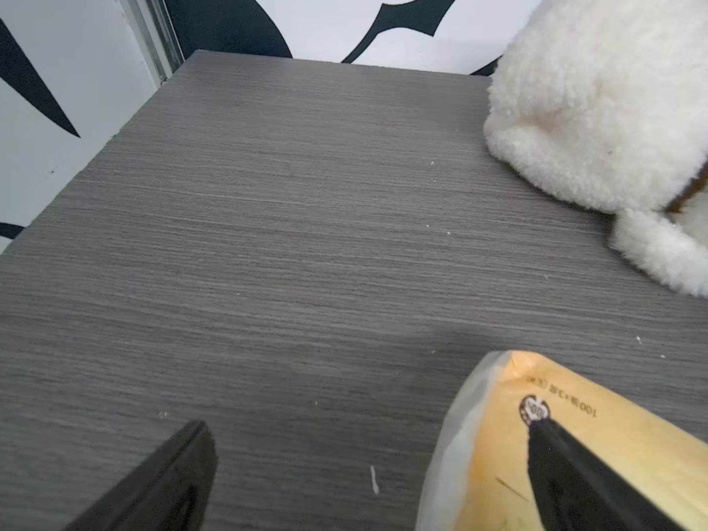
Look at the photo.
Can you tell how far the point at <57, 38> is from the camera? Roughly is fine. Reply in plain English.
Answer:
It's roughly 12 inches from the lens.
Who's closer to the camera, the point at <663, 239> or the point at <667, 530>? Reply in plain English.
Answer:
The point at <667, 530> is in front.
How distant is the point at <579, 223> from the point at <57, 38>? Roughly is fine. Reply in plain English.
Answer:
Somewhere around 18 inches.
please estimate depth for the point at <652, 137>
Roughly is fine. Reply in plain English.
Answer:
Approximately 6 inches.
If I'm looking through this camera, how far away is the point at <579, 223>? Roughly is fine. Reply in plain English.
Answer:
About 9 inches.
